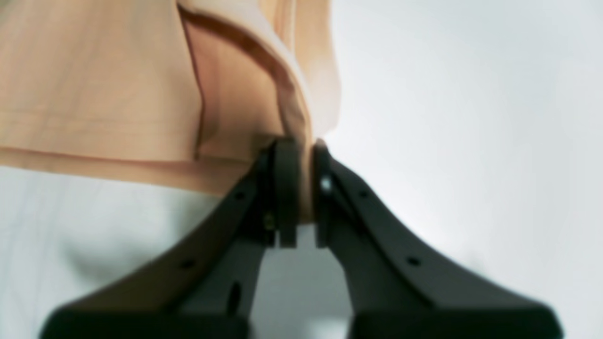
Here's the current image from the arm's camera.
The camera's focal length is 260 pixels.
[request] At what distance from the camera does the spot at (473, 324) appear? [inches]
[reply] It's 1.5 in away.
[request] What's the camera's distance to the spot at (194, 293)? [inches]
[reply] Close to 2.0 in.
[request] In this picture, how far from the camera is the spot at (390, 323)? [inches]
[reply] About 1.5 in from the camera.
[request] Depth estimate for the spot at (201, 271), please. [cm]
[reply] Around 5.6 cm.
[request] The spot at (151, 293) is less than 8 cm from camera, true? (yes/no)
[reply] yes
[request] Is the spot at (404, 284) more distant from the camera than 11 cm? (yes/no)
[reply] no
